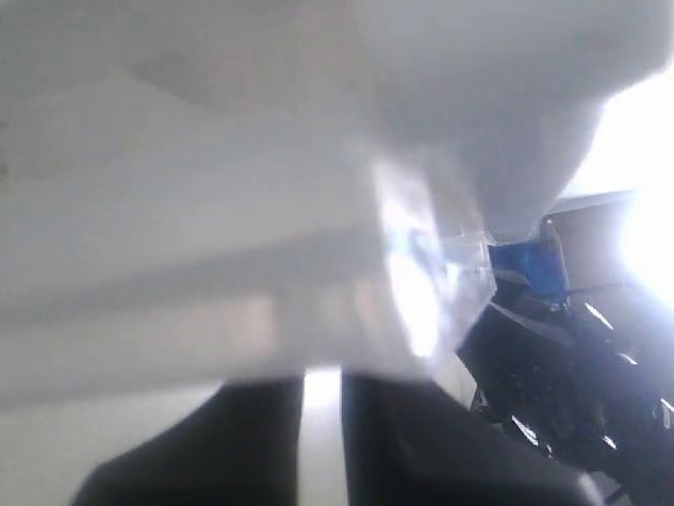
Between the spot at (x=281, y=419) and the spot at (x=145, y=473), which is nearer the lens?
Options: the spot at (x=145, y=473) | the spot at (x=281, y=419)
the spot at (x=145, y=473)
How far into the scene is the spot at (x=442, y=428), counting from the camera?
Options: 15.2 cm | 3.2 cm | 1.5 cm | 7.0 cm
7.0 cm
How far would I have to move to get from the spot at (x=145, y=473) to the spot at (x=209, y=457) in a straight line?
0.7 cm
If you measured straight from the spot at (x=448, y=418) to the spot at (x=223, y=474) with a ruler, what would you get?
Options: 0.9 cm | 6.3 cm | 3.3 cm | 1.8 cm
3.3 cm
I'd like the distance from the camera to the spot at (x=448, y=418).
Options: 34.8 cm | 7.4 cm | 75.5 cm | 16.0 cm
7.4 cm
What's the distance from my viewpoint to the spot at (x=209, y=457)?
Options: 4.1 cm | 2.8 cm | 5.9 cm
5.9 cm
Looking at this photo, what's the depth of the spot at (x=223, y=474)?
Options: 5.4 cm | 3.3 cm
5.4 cm
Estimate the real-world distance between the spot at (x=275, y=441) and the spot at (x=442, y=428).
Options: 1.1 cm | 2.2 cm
2.2 cm
